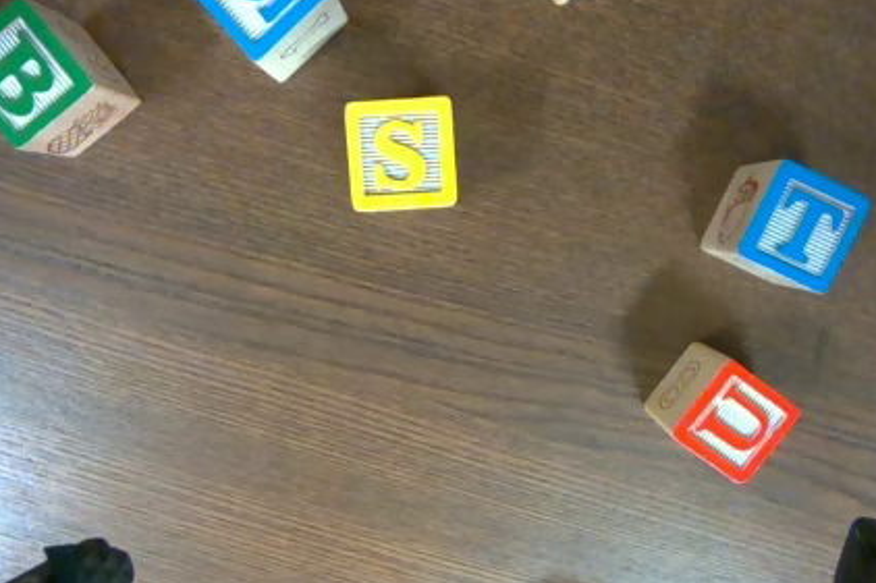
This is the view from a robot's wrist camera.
I'm about to grab the cube at (787, 220). How wide is it? Approx. 4.0 centimetres.
Estimate how far the cube at (787, 220) lies from the block at (36, 73) in the physical scene. Approx. 21.7 centimetres.
i need the depth for the block at (36, 73) Approx. 18.5 centimetres.
Work out how far the cube at (787, 220) is from the camera's viewpoint. Approx. 19.5 centimetres.
